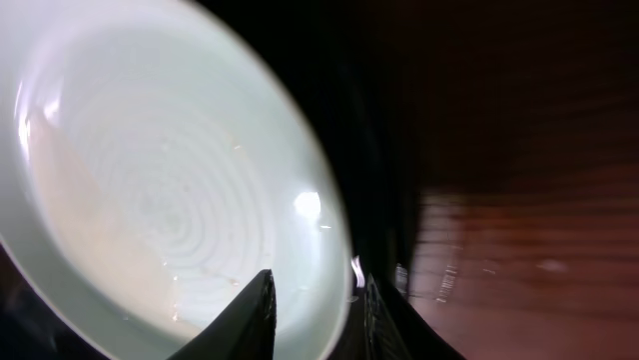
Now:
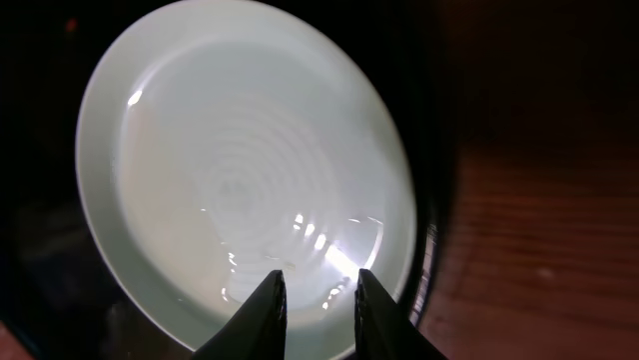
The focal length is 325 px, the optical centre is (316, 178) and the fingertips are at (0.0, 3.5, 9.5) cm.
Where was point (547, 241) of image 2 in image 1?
[550, 228]
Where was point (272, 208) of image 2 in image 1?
[203, 222]
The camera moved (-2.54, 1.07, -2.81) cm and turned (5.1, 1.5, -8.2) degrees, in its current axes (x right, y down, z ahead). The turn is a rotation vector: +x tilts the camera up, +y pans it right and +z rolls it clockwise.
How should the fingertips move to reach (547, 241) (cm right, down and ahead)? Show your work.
Match in image 1: (550, 228)
Lens distortion: small
Corrected for the turn = (550, 228) rotated by (-5.1, -1.5, 8.2) degrees = (531, 290)
Shift in y = 290 - 241 = 49 px
Pixels from centre = 290 - 178 = 112 px
Depth = (focal length · move down - pixels from centre · move ahead) / shift = (325 · 1.07 - 112 · (-2.81)) / 49 = (347.75 - (-314.72)) / 49 = 662.47 / 49 = 13.5 cm
Right of the camera = (x - centre x) · depth / focal length = (547 - 316) · 13.5 / 325 = 9.6 cm
Down from the camera = (y - centre y) · depth / focal length = (241 - 178) · 13.5 / 325 = 2.6 cm
Offset = (right, down, depth) - fingertips = (9.6, 2.6, 13.5) - (0.0, 3.5, 9.5) = (9.6, -0.9, 4.0) cm
Between the fingers? no
